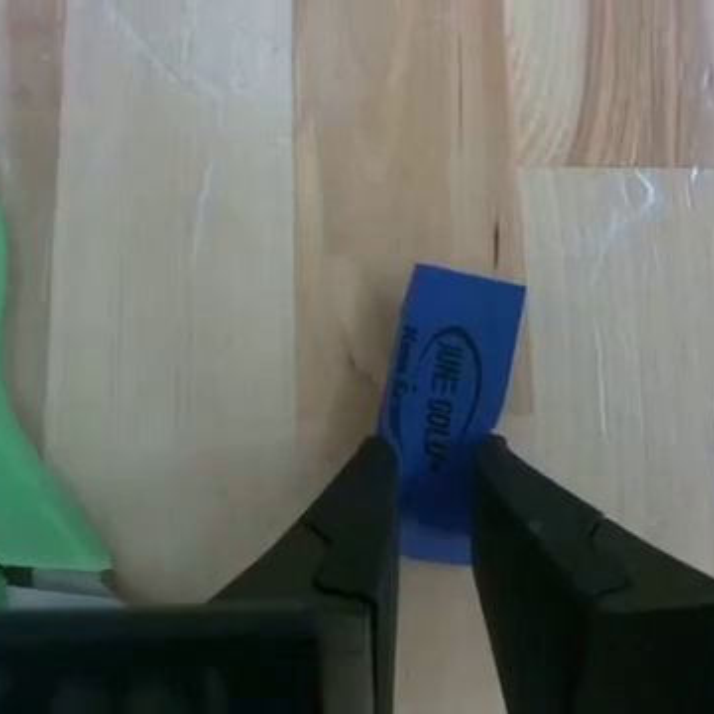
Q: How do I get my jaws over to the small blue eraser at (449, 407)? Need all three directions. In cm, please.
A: 0.1 cm to the left; 1.3 cm up; 0.5 cm back
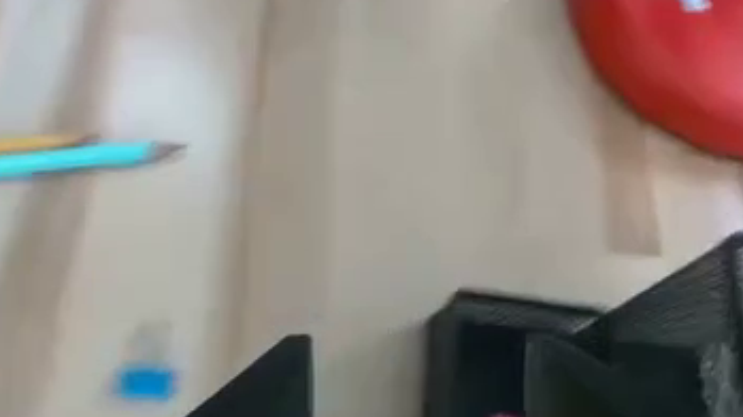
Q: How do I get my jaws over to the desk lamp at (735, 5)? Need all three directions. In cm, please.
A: 14.5 cm to the right; 4.9 cm up; 22.1 cm forward
